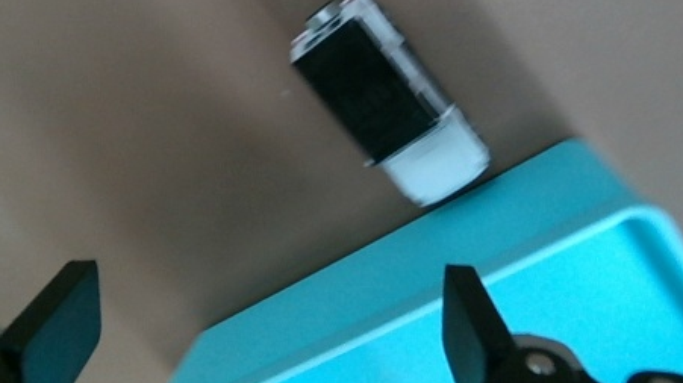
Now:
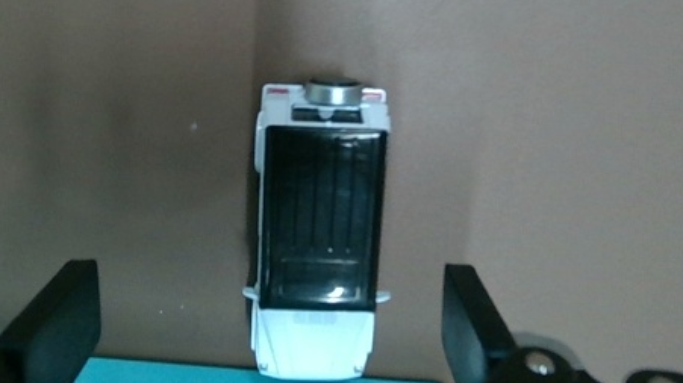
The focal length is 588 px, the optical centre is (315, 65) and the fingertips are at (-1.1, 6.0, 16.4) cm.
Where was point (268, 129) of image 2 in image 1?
[294, 66]
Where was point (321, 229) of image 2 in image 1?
[370, 94]
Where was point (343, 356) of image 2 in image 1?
[461, 163]
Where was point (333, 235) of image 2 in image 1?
[380, 93]
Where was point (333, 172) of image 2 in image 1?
[346, 61]
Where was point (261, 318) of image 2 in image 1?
[386, 173]
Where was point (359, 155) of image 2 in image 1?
[354, 39]
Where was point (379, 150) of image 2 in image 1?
[361, 30]
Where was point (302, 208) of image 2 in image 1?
[348, 93]
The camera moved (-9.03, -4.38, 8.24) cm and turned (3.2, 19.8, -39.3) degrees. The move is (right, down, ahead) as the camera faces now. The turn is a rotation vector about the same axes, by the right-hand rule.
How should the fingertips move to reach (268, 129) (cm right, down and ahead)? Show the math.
Same point in image 1: (294, 66)
Lens distortion: small
Without the rotation = (294, 66) rotated by (-3.2, -19.8, 39.3) degrees = (89, 12)
Shift in x = 89 − 268 = -179 px
Pixels from centre = 89 − 315 = -226 px
Depth = (focal length × move right − pixels from centre × move ahead) / shift = (588 × (-9.03) − (-226) × 8.24) / (-179) = (-5309.64 − (-1862.24)) / (-179) = -3447.4 / (-179) = 19.3 cm
Right of the camera = (x − centre x) × depth / focal length = (268 − 315) × 19.3 / 588 = -1.5 cm
Down from the camera = (y − centre y) × depth / focal length = (129 − 65) × 19.3 / 588 = 2.1 cm
Offset = (right, down, depth) − fingertips = (-1.5, 2.1, 19.3) − (-1.1, 6.0, 16.4) = (-0.4, -3.9, 2.9) cm
Between the fingers? no
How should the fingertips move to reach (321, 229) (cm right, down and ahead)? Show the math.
Same point in image 1: (370, 94)
Lens distortion: small
Without the rotation = (370, 94) rotated by (-3.2, -19.8, 39.3) degrees = (135, 86)
Shift in x = 135 − 321 = -186 px
Pixels from centre = 135 − 315 = -180 px
Depth = (focal length × move right − pixels from centre × move ahead) / shift = (588 × (-9.03) − (-180) × 8.24) / (-186) = (-5309.64 − (-1483.2)) / (-186) = -3826.44 / (-186) = 20.6 cm
Right of the camera = (x − centre x) × depth / focal length = (321 − 315) × 20.6 / 588 = 0.2 cm
Down from the camera = (y − centre y) × depth / focal length = (229 − 65) × 20.6 / 588 = 5.7 cm
Offset = (right, down, depth) − fingertips = (0.2, 5.7, 20.6) − (-1.1, 6.0, 16.4) = (1.3, -0.3, 4.2) cm
Between the fingers? no
